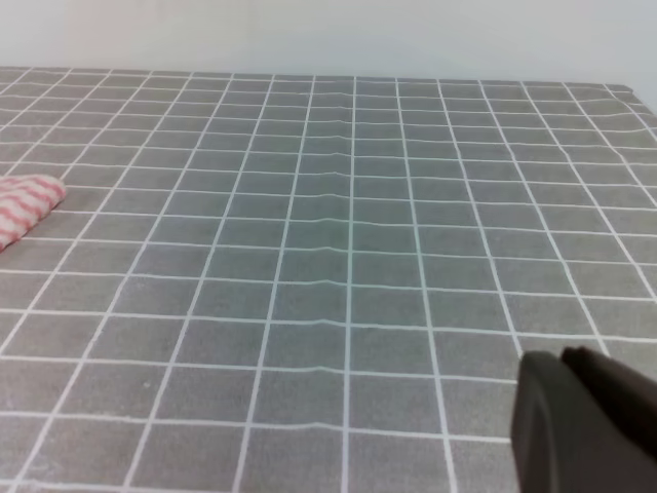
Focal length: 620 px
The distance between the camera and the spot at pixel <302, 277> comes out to 0.397 m.
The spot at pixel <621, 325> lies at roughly 0.363 m from the camera.
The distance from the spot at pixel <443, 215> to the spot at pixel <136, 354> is 0.246 m.
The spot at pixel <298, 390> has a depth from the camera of 0.316 m.
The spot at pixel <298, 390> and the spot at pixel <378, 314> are 0.077 m apart.
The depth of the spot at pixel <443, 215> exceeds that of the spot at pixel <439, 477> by 0.191 m.
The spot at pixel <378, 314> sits 0.367 m from the camera.
